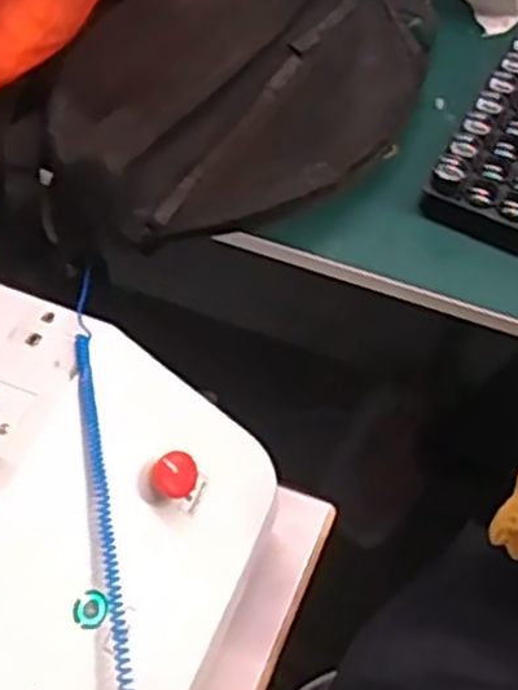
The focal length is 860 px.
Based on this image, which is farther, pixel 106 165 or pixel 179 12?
pixel 179 12

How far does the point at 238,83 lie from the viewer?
24.06 inches

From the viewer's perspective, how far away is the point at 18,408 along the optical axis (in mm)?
532

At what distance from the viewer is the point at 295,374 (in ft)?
4.14

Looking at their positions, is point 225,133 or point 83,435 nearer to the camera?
point 83,435

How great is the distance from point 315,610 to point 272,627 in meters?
0.39

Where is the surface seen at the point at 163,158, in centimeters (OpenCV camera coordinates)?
(-6.6, -13.1, 60.1)

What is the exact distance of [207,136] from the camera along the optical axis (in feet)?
1.97

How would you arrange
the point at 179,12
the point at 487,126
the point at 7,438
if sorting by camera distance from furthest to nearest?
1. the point at 179,12
2. the point at 487,126
3. the point at 7,438

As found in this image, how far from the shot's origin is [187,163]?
23.39 inches

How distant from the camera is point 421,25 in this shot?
642 millimetres

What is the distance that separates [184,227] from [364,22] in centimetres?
21.7

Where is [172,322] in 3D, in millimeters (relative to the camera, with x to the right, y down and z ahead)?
(-126, -35, 1281)

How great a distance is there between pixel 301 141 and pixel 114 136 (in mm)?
127

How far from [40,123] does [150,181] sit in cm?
8.8

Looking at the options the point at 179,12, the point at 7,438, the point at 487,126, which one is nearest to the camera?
the point at 7,438

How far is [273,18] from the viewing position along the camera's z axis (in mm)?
635

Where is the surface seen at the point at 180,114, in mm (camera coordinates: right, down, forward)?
(-54, -160, 591)

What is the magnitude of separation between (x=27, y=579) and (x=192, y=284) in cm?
74.0

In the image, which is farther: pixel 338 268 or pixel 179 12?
pixel 179 12

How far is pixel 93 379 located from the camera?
0.54 metres

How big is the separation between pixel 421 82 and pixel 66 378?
331mm

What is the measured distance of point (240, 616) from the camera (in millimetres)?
675
